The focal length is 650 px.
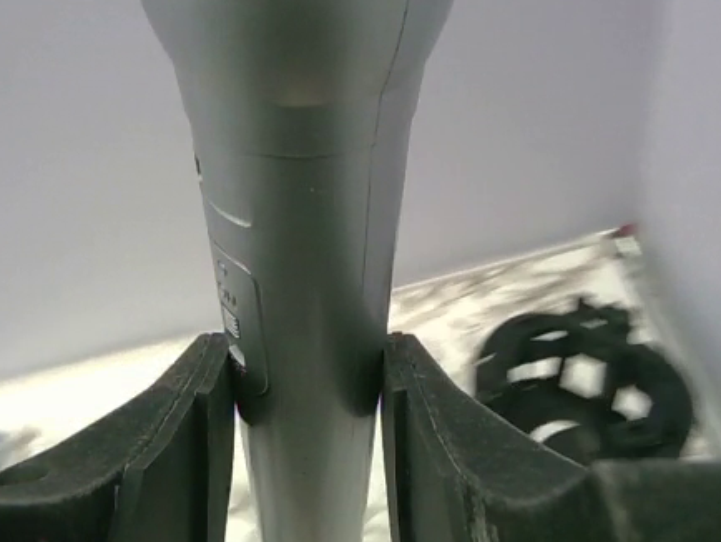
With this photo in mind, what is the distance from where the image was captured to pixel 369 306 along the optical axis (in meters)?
0.119

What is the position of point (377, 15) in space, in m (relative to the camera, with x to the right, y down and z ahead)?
(0.002, -0.031, 0.078)

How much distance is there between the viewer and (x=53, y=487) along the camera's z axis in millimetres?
65

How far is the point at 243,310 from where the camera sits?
11.6 cm

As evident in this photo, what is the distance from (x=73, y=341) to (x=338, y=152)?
75.9 cm

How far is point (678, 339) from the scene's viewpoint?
2.150 feet

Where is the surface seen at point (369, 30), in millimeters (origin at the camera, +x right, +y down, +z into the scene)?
(1, -29, 79)

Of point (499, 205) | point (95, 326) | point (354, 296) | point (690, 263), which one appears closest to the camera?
point (354, 296)

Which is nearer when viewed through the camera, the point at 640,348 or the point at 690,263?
the point at 640,348

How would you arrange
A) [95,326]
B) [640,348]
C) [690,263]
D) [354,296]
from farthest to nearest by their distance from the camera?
[95,326] > [690,263] > [640,348] > [354,296]

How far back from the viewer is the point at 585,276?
708 millimetres

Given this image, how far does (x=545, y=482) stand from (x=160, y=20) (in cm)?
7.2

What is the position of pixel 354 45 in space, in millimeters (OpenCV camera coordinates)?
(-1, -28, 79)

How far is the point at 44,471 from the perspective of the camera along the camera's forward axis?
7.2cm

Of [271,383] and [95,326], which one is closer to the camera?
[271,383]

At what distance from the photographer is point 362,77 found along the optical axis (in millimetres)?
84

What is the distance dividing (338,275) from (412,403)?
0.080 ft

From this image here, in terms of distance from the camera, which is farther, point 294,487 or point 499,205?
point 499,205

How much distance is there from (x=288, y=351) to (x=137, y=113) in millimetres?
482

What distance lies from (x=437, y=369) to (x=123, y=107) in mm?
495

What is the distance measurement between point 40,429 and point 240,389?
720mm

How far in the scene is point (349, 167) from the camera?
0.094 m

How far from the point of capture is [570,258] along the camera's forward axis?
72.7cm
